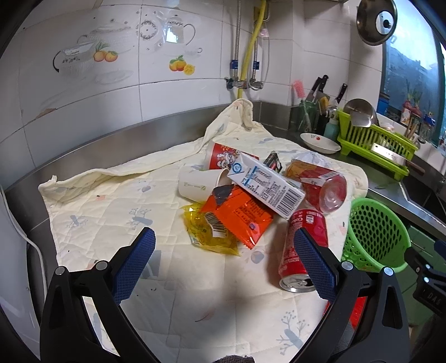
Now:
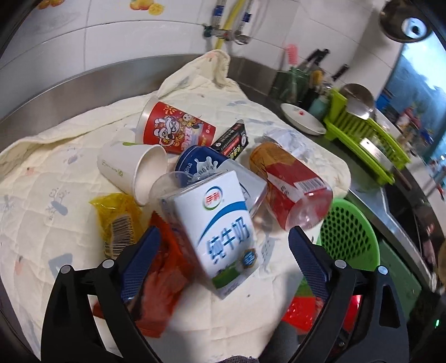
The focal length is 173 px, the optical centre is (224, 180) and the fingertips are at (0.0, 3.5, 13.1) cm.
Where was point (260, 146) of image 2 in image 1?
[291, 165]
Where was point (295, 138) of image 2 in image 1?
[315, 156]
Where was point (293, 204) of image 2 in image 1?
[321, 187]
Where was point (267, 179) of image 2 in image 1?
[301, 181]
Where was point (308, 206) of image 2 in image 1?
[330, 190]
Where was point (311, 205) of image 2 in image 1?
[333, 188]
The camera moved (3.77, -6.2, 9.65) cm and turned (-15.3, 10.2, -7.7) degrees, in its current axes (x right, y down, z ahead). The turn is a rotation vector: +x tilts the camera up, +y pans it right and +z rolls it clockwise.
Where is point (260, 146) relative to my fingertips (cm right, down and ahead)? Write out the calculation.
Same point in image 1: (291, 165)
Lens distortion: small
Corrected for the turn = (291, 165) rotated by (15.3, -10.2, 7.7) degrees = (264, 126)
Disparity in y = 126 - 146 = -20 px
Pixels from centre = 126 - 180 = -54 px
Depth = (focal length · move down - pixels from centre · move ahead) / disparity = (173 · (-6.2) - (-54) · 9.65) / (-20) = (-1072.6 - (-521.1)) / (-20) = -551.5 / (-20) = 27.6 cm
Right of the camera ≈ 5.9 cm
Down from the camera ≈ -5.6 cm
From the fingertips = (right, down, depth) - fingertips = (5.9, -5.6, 27.6) - (0.0, 3.5, 13.1) = (5.9, -9.1, 14.5) cm
Would closing now pinch that exact spot? no
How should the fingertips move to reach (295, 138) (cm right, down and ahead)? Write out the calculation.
Same point in image 1: (315, 156)
Lens distortion: too large to triangulate
Depth ≈ 31.9 cm
Right of the camera ≈ 14.3 cm
Down from the camera ≈ -8.5 cm
From the fingertips = (right, down, depth) - fingertips = (14.3, -8.5, 31.9) - (0.0, 3.5, 13.1) = (14.3, -12.0, 18.8) cm
Would closing now pinch that exact spot? no
